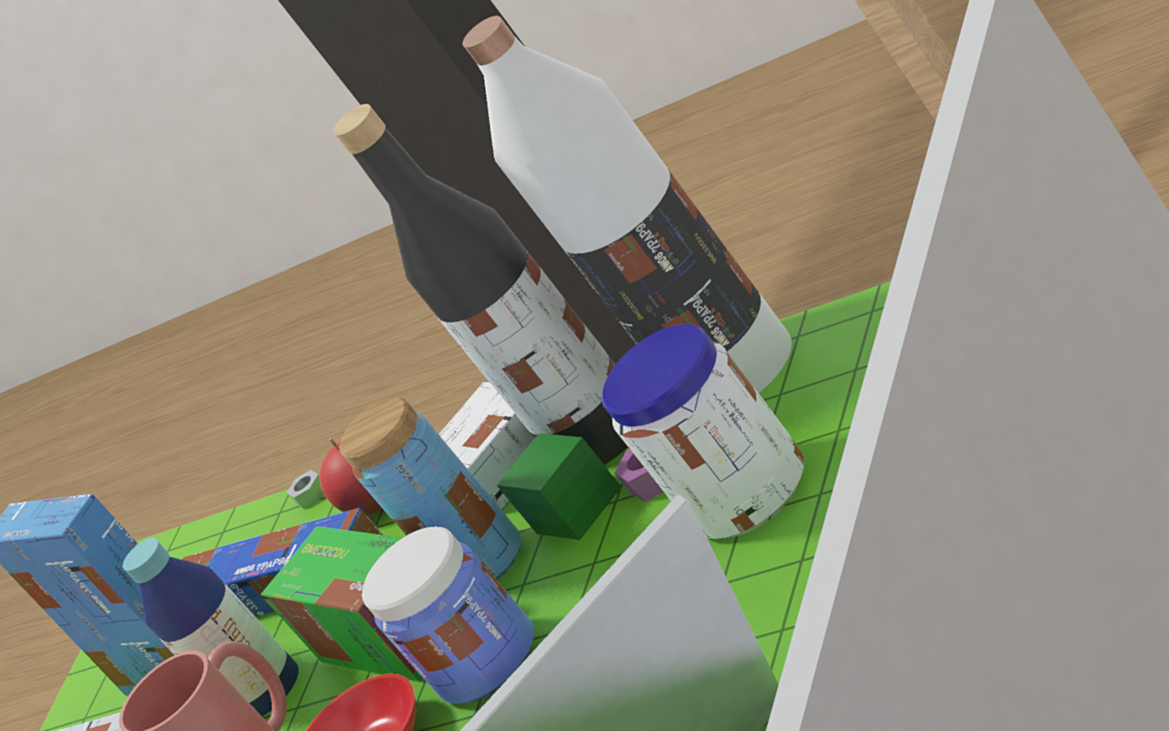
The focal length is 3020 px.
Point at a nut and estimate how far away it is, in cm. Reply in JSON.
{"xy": [306, 490], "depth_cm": 229.4}
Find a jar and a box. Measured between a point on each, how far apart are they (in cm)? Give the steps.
Jar: at (702, 430), depth ~ 187.6 cm
Box: at (83, 581), depth ~ 213.9 cm
Gap in the image plane ~ 44.3 cm
Depth gap = 213.9 - 187.6 = 26.3 cm
Total distance = sqrt(gap in the image plane**2 + depth gap**2) = sqrt(44.3**2 + 26.3**2) = 51.5 cm
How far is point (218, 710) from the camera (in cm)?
195.8
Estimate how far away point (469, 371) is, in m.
4.429
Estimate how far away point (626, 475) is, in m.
2.021
